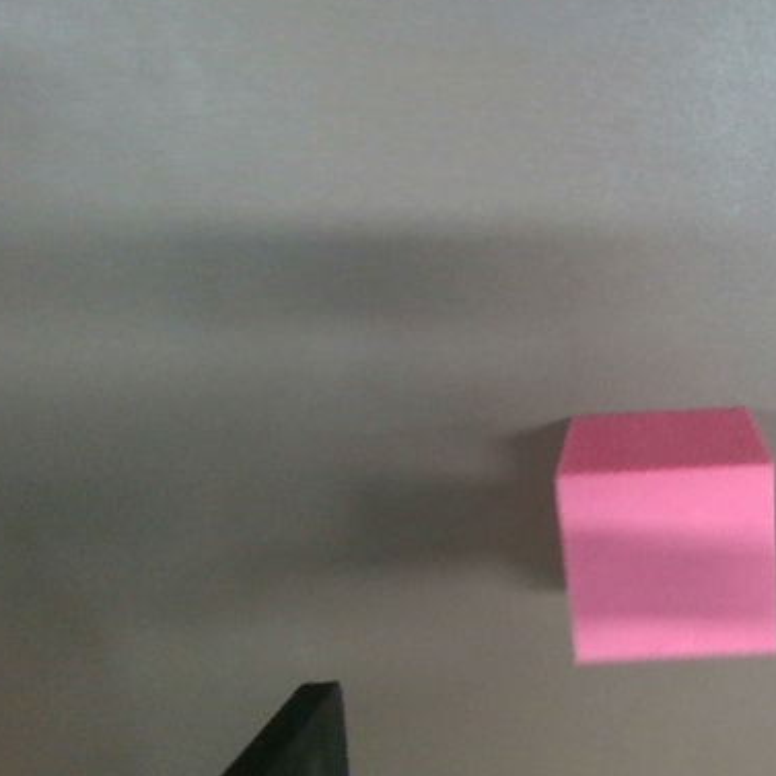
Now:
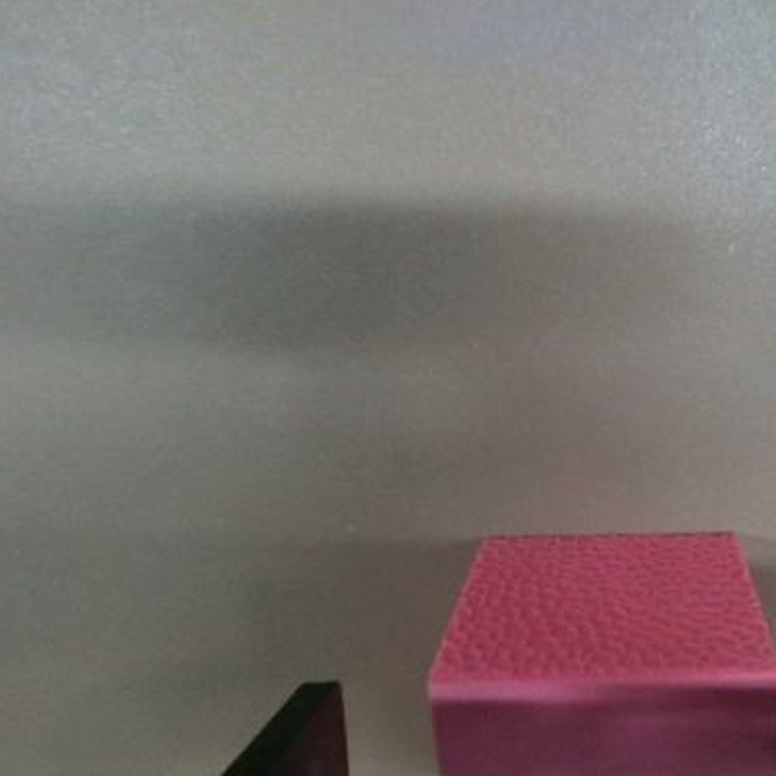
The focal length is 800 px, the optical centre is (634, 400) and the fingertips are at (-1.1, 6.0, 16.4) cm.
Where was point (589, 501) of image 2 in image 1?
[641, 391]
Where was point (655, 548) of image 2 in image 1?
[691, 419]
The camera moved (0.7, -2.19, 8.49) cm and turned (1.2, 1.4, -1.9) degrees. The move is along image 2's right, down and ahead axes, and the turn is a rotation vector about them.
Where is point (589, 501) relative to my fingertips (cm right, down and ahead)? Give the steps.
In image 1: (641, 391)
Lens distortion: small
With the camera's turn undone = (641, 391) rotated by (-1.2, -1.4, 1.9) degrees = (621, 408)
Parallax in y = 408 - 501 = -93 px
Pixels from centre = 408 - 400 = 8 px
Depth = (focal length × move down - pixels from centre × move ahead) / parallax = (800 × (-2.19) - 8 × 8.49) / (-93) = (-1752 - 67.92) / (-93) = -1819.92 / (-93) = 19.6 cm
Right of the camera = (x - centre x) × depth / focal length = (589 - 634) × 19.6 / 800 = -1.1 cm
Down from the camera = (y - centre y) × depth / focal length = (501 - 400) × 19.6 / 800 = 2.5 cm
Offset = (right, down, depth) - fingertips = (-1.1, 2.5, 19.6) - (-1.1, 6.0, 16.4) = (0.0, -3.5, 3.2) cm
Would closing now pinch that exact spot? no
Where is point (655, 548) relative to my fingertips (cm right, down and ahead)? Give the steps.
In image 1: (691, 419)
Lens distortion: small
With the camera's turn undone = (691, 419) rotated by (-1.2, -1.4, 1.9) degrees = (670, 437)
Parallax in y = 437 - 548 = -111 px
Pixels from centre = 437 - 400 = 37 px
Depth = (focal length × move down - pixels from centre × move ahead) / parallax = (800 × (-2.19) - 37 × 8.49) / (-111) = (-1752 - 314.13) / (-111) = -2066.13 / (-111) = 18.6 cm
Right of the camera = (x - centre x) × depth / focal length = (655 - 634) × 18.6 / 800 = 0.5 cm
Down from the camera = (y - centre y) × depth / focal length = (548 - 400) × 18.6 / 800 = 3.4 cm
Offset = (right, down, depth) - fingertips = (0.5, 3.4, 18.6) - (-1.1, 6.0, 16.4) = (1.6, -2.6, 2.2) cm
Would closing now pinch that exact spot? no
